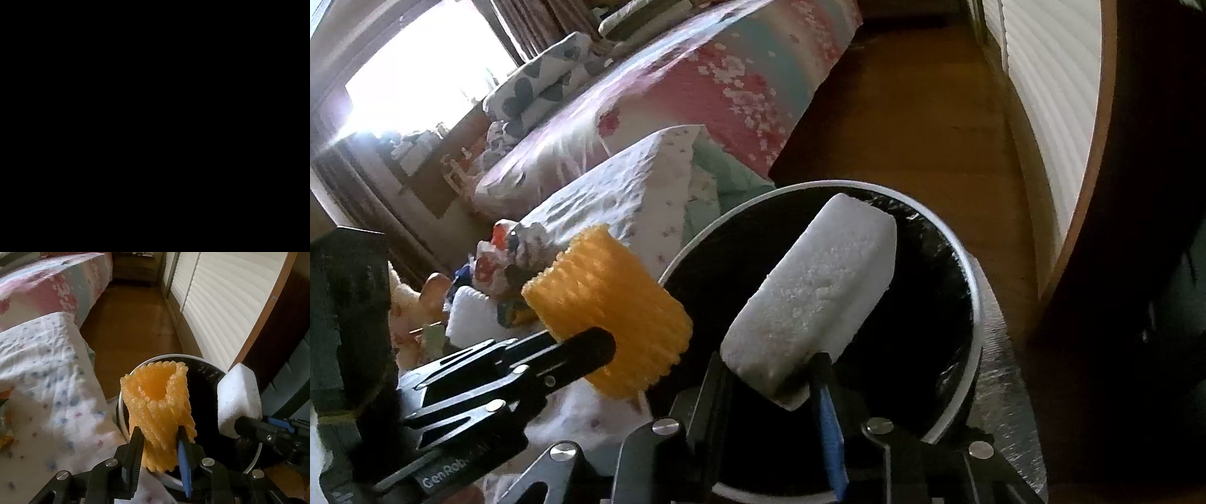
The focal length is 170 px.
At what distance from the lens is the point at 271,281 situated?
0.33 meters

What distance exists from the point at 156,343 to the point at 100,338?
1.263 ft

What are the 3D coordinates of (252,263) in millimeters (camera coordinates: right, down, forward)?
(334, -413, 402)

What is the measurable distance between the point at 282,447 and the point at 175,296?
1.53 m

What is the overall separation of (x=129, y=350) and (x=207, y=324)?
0.51m

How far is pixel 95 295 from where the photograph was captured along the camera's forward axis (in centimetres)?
108.8

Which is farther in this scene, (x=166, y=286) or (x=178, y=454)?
(x=166, y=286)

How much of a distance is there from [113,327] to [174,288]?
2.491 ft

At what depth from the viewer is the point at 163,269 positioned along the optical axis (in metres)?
1.86

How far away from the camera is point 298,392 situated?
353 mm

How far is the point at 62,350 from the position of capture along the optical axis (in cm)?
19.7

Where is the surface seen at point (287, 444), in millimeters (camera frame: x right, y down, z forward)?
(95, 46, 82)

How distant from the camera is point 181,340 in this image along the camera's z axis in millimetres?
1117

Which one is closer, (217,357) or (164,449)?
(164,449)

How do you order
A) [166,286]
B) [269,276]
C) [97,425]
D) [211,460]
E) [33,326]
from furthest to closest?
[166,286] > [269,276] > [33,326] > [97,425] > [211,460]

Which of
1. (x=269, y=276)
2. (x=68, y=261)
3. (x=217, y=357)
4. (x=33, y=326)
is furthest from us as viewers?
(x=68, y=261)

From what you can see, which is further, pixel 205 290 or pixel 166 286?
pixel 166 286

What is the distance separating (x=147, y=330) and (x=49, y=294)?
32.85 inches

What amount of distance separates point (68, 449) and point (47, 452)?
2.1 cm

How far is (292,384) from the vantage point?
38.2 centimetres

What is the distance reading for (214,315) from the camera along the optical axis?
702 mm

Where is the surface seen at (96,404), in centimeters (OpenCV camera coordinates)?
(-5.9, 2.6, 15.7)

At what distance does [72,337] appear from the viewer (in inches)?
8.89
